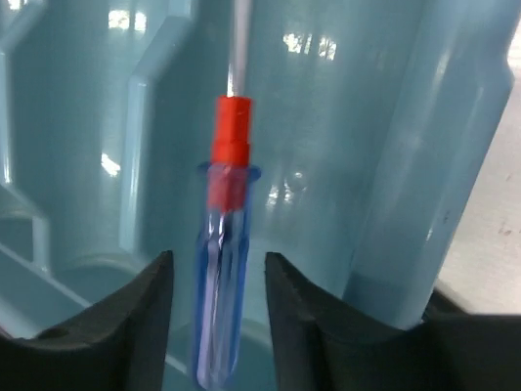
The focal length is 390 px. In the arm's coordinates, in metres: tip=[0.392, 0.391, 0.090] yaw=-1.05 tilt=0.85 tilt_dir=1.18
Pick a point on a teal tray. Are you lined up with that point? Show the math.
Teal tray: pixel (437, 151)
Spot straight below the gripper: (217, 263)
Offset right in the image ~ 0.071 m
Offset up in the image ~ 0.046 m
Image right, in the arm's axes = (cos(yaw), sin(yaw)) = (cos(-1.05), sin(-1.05)) = (0.498, -0.867)
Image up, in the arm's axes = (-sin(yaw), cos(yaw)) = (0.867, 0.498)
Move = offset right * image right + offset up * image up = 0.071 * (0.498, -0.867) + 0.046 * (0.867, 0.498) = (0.075, -0.039) m
Goal = tip + move = (0.392, 0.391) + (0.075, -0.039) = (0.467, 0.352) m
Distance to move = sqrt(0.075**2 + (-0.039)**2) = 0.085 m
Lined up (within 0.02 m)? 0.085 >= 0.02, so no
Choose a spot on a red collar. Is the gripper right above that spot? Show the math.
Red collar: pixel (232, 134)
Spot straight below the gripper: (217, 263)
Offset right in the image ~ 0.003 m
Offset up in the image ~ 0.049 m
Image right, in the arm's axes = (cos(yaw), sin(yaw)) = (cos(-1.05), sin(-1.05)) = (0.498, -0.867)
Image up, in the arm's axes = (-sin(yaw), cos(yaw)) = (0.867, 0.498)
Move = offset right * image right + offset up * image up = 0.003 * (0.498, -0.867) + 0.049 * (0.867, 0.498) = (0.044, 0.022) m
Goal = tip + move = (0.392, 0.391) + (0.044, 0.022) = (0.436, 0.413) m
Distance to move = sqrt(0.044**2 + 0.022**2) = 0.049 m
Lined up (within 0.02 m)? 0.049 >= 0.02, so no
